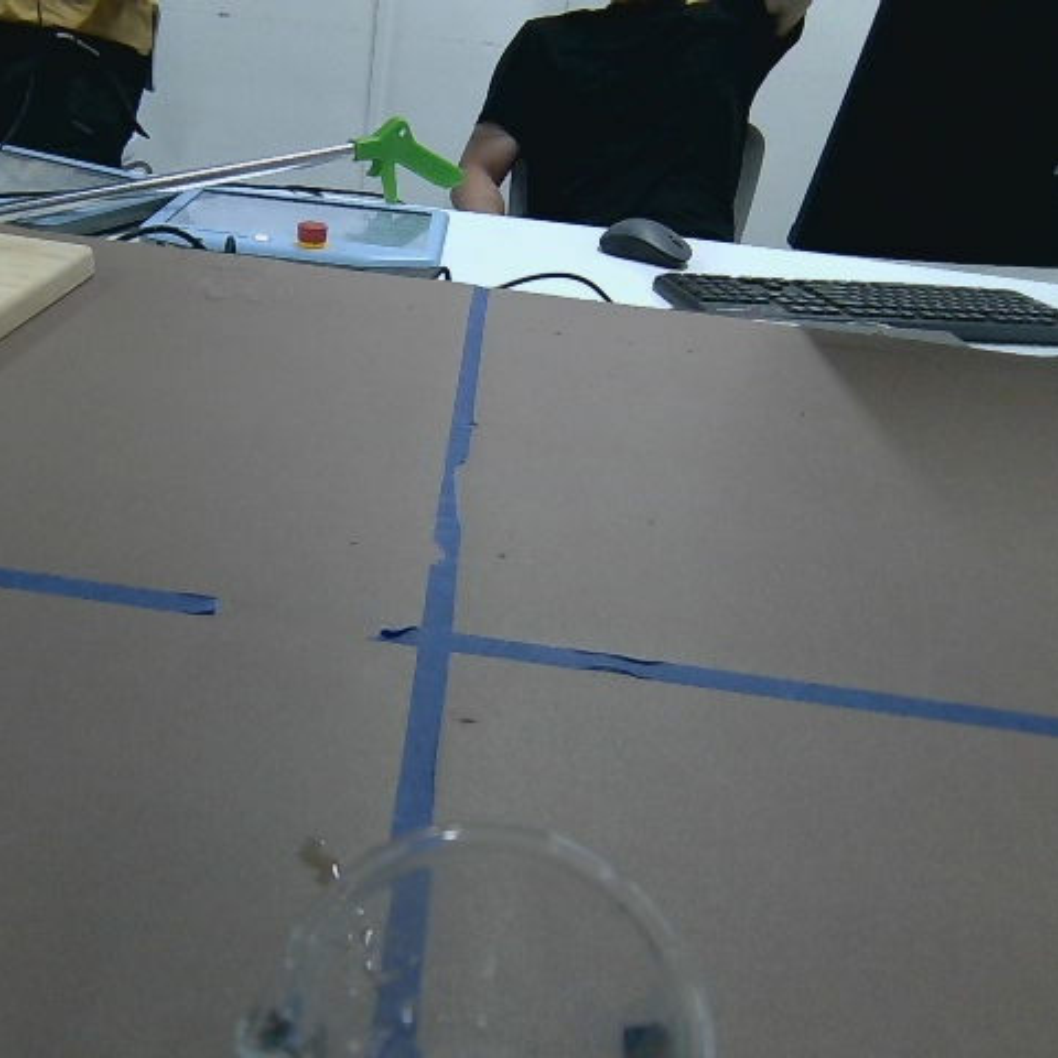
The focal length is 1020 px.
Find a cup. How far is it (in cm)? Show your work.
Position in the image: (466, 942)
Edge pixels: (289, 941), (675, 941)
Size in the image = 675 - 289 = 386 px
True size: about 8.7 cm
Depth = focal length * true size / size in the image = 1020 * 8.7 / 386 = 23.0 cm
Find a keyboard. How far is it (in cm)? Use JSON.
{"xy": [977, 314], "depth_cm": 104.5}
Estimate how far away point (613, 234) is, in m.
1.182
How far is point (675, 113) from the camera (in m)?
1.542
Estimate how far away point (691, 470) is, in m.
0.456
